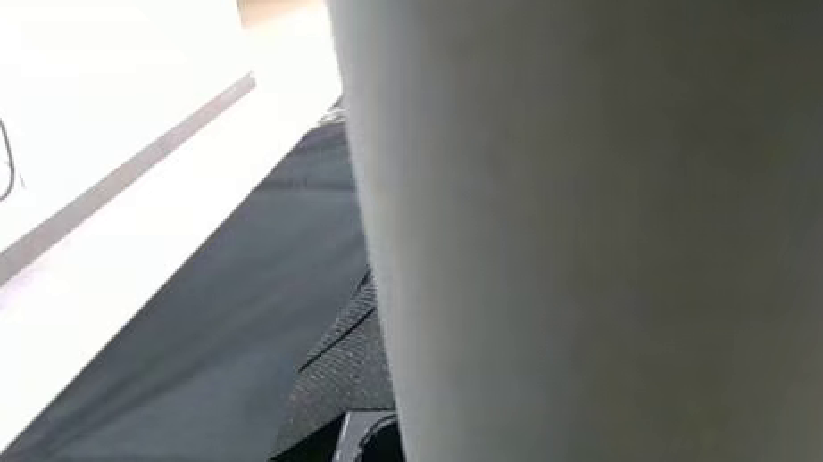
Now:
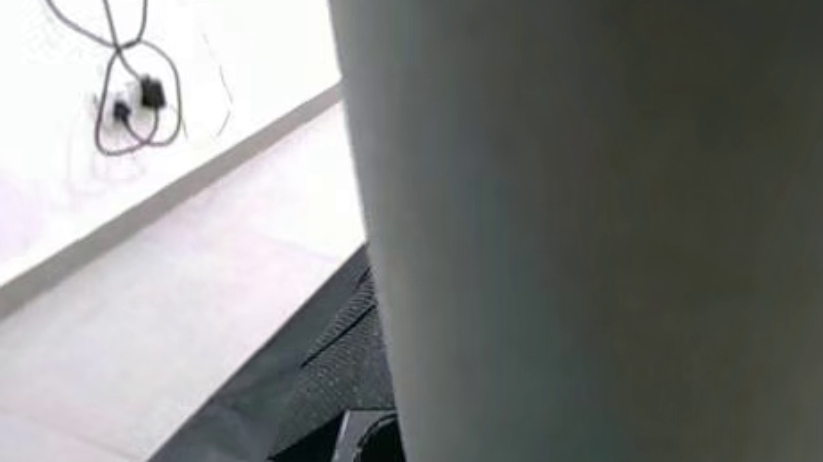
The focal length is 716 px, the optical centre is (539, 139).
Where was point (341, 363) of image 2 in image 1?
on the gripper
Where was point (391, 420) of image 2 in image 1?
on the gripper
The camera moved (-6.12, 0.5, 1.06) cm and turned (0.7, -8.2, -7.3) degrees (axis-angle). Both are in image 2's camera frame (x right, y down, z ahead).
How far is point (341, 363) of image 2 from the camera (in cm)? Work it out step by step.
Match in image 1: it moves with the camera, so can't triangulate
Depth ≈ 7.3 cm
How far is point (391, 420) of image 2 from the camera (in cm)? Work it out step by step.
Match in image 1: it moves with the camera, so can't triangulate
Depth ≈ 6.6 cm
